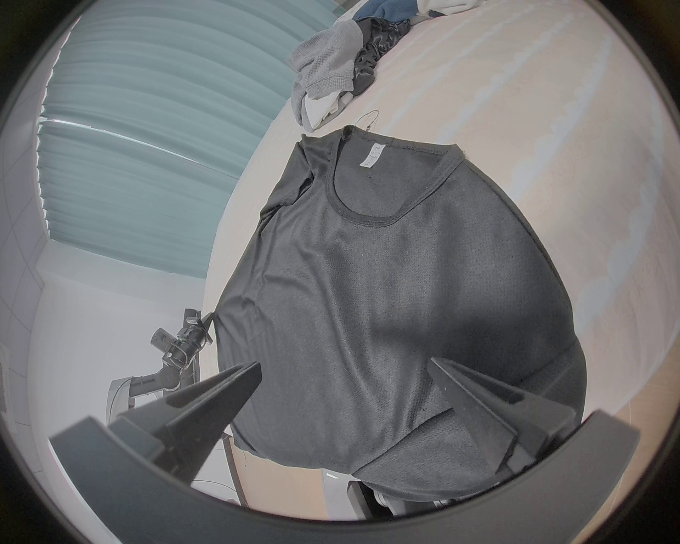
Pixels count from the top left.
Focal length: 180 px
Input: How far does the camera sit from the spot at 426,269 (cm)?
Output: 11.2 centimetres
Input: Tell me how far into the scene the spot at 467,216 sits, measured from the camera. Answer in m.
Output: 0.098 metres
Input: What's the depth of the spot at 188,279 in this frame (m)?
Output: 2.084 metres
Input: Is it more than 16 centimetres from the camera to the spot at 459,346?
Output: No
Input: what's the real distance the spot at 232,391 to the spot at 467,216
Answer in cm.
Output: 15.7 centimetres
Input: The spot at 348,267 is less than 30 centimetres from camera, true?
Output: Yes
